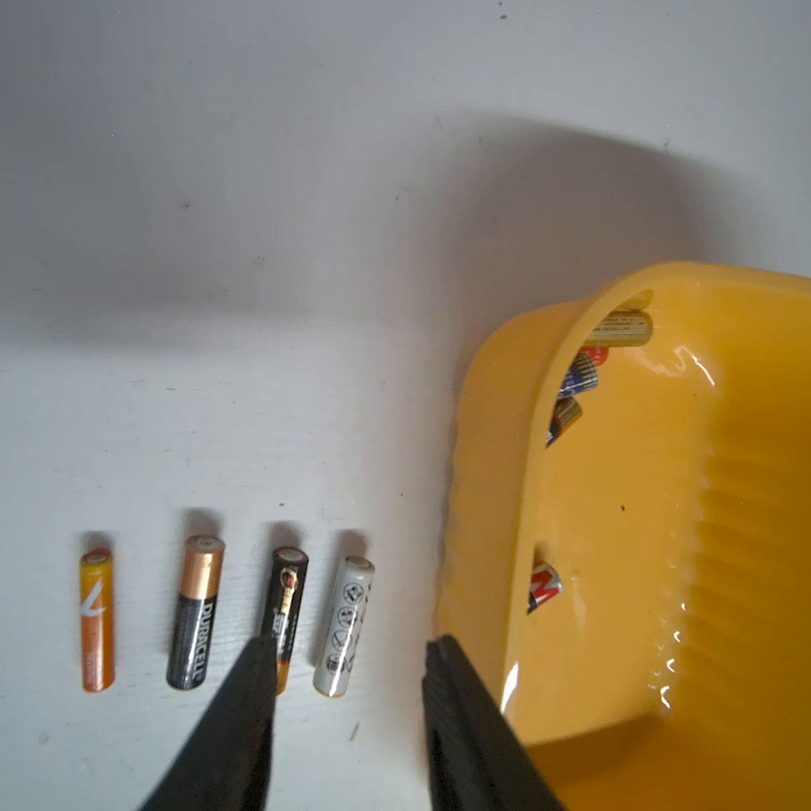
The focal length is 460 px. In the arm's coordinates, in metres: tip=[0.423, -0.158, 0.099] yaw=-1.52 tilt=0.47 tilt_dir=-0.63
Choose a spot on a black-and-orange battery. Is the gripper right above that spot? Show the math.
Black-and-orange battery: pixel (287, 603)
Going straight down, the gripper lands at: (289, 514)
Gap right in the picture ~ -0.003 m
Gap up in the picture ~ -0.027 m
Picture right, in the arm's axes = (cos(yaw), sin(yaw)) = (cos(-1.52), sin(-1.52)) = (0.051, -0.999)
Picture up, in the arm's axes = (-sin(yaw), cos(yaw)) = (0.999, 0.051)
Move = gap right * picture right + gap up * picture up = -0.003 * (0.051, -0.999) + (-0.027) * (0.999, 0.051) = (-0.027, 0.002) m
Goal = tip + move = (0.423, -0.158) + (-0.027, 0.002) = (0.396, -0.156) m
Length of the move = sqrt((-0.027)**2 + 0.002**2) = 0.027 m
Lined up (within 0.02 m)? 0.027 >= 0.02, so no
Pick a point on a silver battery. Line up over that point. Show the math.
Silver battery: pixel (345, 626)
Going straight down, the gripper lands at: (289, 514)
Gap right in the picture ~ 0.018 m
Gap up in the picture ~ -0.039 m
Picture right, in the arm's axes = (cos(yaw), sin(yaw)) = (cos(-1.52), sin(-1.52)) = (0.051, -0.999)
Picture up, in the arm's axes = (-sin(yaw), cos(yaw)) = (0.999, 0.051)
Move = gap right * picture right + gap up * picture up = 0.018 * (0.051, -0.999) + (-0.039) * (0.999, 0.051) = (-0.038, -0.020) m
Goal = tip + move = (0.423, -0.158) + (-0.038, -0.020) = (0.385, -0.178) m
Length of the move = sqrt((-0.038)**2 + (-0.020)**2) = 0.043 m
Lined up to begin with (within 0.02 m)? 0.043 >= 0.02, so no
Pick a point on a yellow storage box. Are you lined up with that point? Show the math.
Yellow storage box: pixel (807, 492)
Going straight down, the gripper lands at: (289, 514)
Gap right in the picture ~ 0.209 m
Gap up in the picture ~ 0.001 m
Picture right, in the arm's axes = (cos(yaw), sin(yaw)) = (cos(-1.52), sin(-1.52)) = (0.051, -0.999)
Picture up, in the arm's axes = (-sin(yaw), cos(yaw)) = (0.999, 0.051)
Move = gap right * picture right + gap up * picture up = 0.209 * (0.051, -0.999) + 0.001 * (0.999, 0.051) = (0.012, -0.209) m
Goal = tip + move = (0.423, -0.158) + (0.012, -0.209) = (0.435, -0.367) m
Length of the move = sqrt(0.012**2 + (-0.209)**2) = 0.209 m
Lined up (within 0.02 m)? 0.209 >= 0.02, so no
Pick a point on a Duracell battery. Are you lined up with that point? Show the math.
Duracell battery: pixel (196, 617)
Going straight down, the gripper lands at: (289, 514)
Gap right in the picture ~ -0.035 m
Gap up in the picture ~ -0.027 m
Picture right, in the arm's axes = (cos(yaw), sin(yaw)) = (cos(-1.52), sin(-1.52)) = (0.051, -0.999)
Picture up, in the arm's axes = (-sin(yaw), cos(yaw)) = (0.999, 0.051)
Move = gap right * picture right + gap up * picture up = -0.035 * (0.051, -0.999) + (-0.027) * (0.999, 0.051) = (-0.029, 0.034) m
Goal = tip + move = (0.423, -0.158) + (-0.029, 0.034) = (0.394, -0.124) m
Length of the move = sqrt((-0.029)**2 + 0.034**2) = 0.045 m
Lined up (within 0.02 m)? 0.045 >= 0.02, so no
